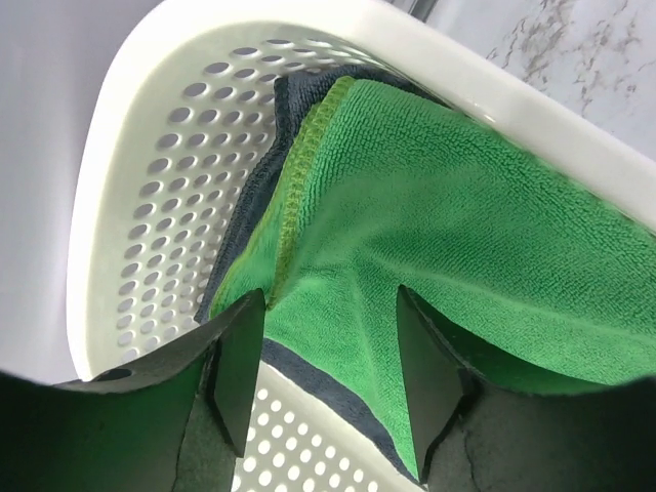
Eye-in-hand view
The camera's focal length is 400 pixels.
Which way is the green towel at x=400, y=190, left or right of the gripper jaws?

Right

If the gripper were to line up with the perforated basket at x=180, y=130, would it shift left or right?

Left

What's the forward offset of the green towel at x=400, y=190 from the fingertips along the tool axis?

Around 2.0 cm

